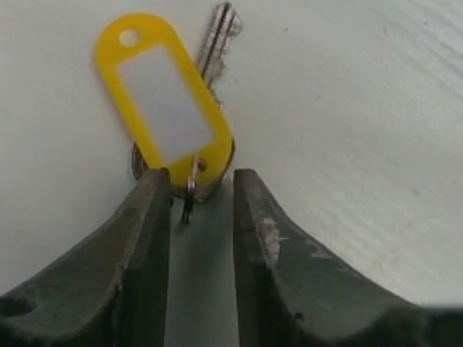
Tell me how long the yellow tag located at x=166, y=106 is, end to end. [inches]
About 1.9 in
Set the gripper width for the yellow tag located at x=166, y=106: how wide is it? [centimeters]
About 2.2 cm
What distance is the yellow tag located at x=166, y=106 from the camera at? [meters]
About 0.158 m
